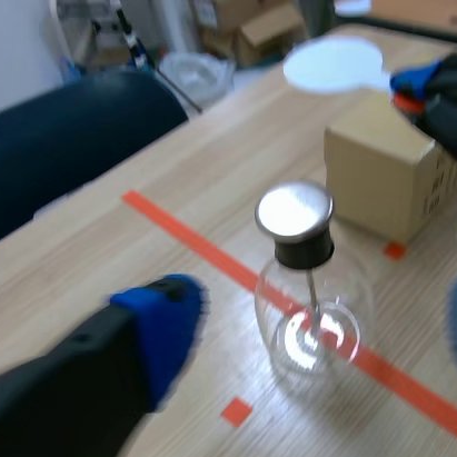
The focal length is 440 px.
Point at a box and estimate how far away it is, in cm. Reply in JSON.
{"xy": [390, 175], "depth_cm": 38.4}
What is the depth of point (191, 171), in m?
0.55
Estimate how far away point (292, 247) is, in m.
0.26
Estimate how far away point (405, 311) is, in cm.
38.5
